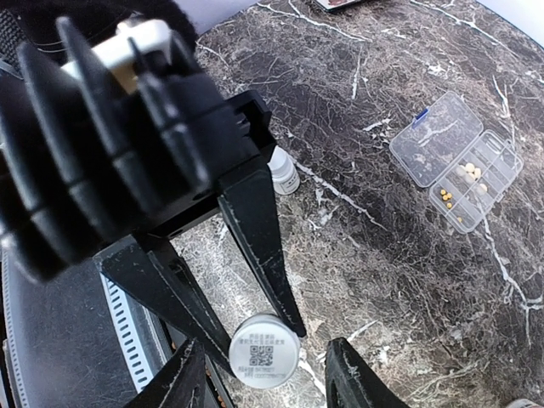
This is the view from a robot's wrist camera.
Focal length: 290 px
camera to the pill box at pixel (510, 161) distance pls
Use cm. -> 26.5 centimetres.
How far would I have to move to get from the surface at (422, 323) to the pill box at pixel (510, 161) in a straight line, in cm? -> 22.3 centimetres.
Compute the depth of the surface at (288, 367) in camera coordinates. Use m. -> 0.093 metres.
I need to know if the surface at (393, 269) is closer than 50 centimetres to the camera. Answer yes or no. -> Yes.
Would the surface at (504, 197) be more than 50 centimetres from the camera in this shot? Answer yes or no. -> No.
